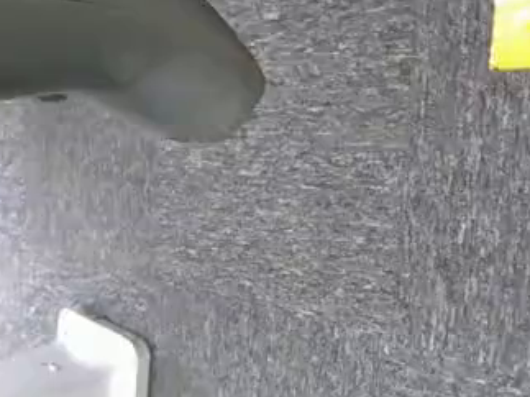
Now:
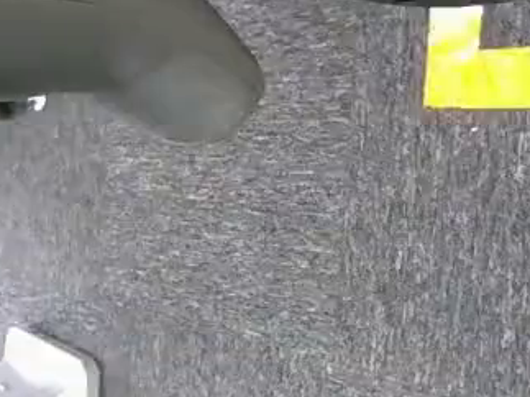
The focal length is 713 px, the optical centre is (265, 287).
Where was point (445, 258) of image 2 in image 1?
[512, 230]
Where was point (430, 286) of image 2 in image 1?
[495, 260]
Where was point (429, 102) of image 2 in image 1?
[495, 64]
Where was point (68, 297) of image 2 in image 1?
[119, 278]
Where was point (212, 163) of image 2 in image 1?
[265, 137]
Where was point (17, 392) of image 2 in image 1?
[67, 373]
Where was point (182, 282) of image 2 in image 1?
[234, 261]
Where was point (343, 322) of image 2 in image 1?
[402, 299]
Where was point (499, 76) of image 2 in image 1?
out of view
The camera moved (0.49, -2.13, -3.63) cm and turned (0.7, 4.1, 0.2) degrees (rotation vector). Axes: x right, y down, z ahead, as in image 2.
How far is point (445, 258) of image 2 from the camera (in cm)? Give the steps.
Same point in image 1: (512, 230)
Lens distortion: small
Corrected for the turn = (512, 230) rotated by (-0.7, -4.1, -0.2) degrees = (456, 239)
Parallax in y = 239 - 258 = -19 px
Pixels from centre = 239 - 287 = -48 px
Depth = (focal length * move down - pixels from centre * move ahead) / parallax = (713 * (-2.13) - (-48) * (-3.63)) / (-19) = (-1518.69 - 174.24) / (-19) = -1692.93 / (-19) = 89.1 cm
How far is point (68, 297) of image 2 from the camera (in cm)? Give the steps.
Same point in image 1: (119, 278)
Lens distortion: small
Corrected for the turn = (119, 278) rotated by (-0.7, -4.1, -0.2) degrees = (65, 287)
Parallax in y = 287 - 297 = -10 px
Pixels from centre = 287 - 287 = 0 px
Depth = (focal length * move down - pixels from centre * move ahead) / parallax = (713 * (-2.13) - 0 * (-3.63)) / (-10) = (-1518.69 - 0) / (-10) = -1518.69 / (-10) = 151.9 cm
